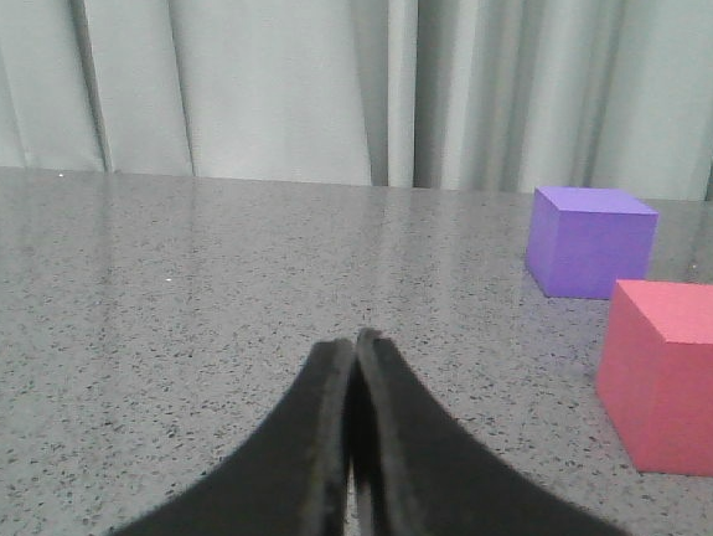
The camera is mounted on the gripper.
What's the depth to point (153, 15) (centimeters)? 59.1 cm, roughly.
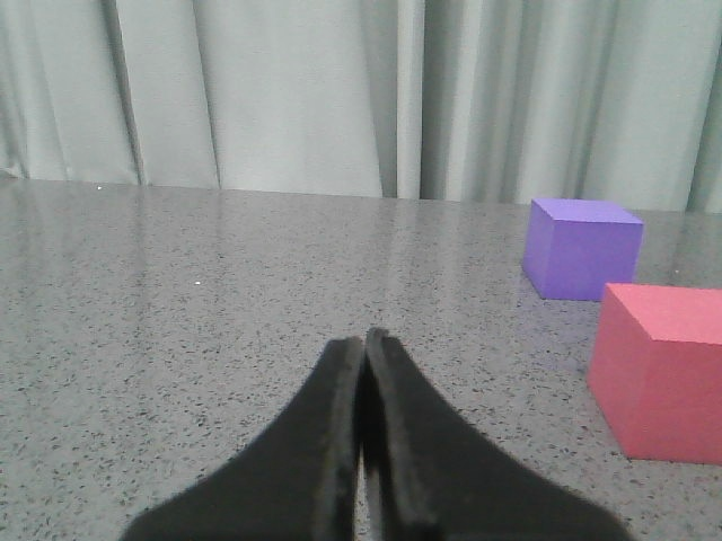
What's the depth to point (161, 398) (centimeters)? 27.2 cm, roughly.
